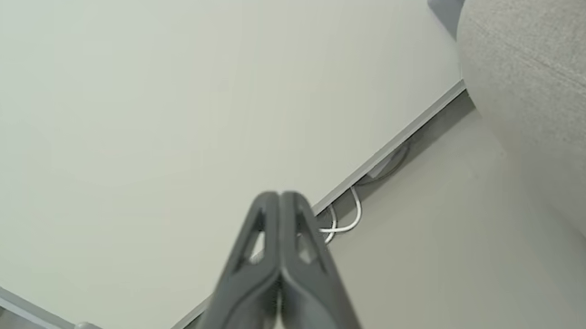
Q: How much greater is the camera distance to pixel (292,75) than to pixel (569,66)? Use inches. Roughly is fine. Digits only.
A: 18
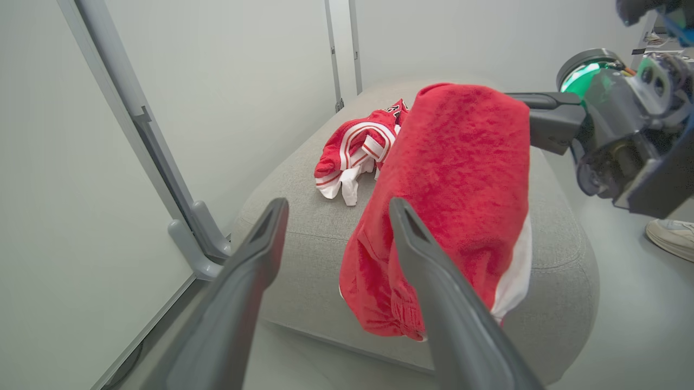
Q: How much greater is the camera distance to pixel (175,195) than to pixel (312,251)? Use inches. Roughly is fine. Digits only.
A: 10
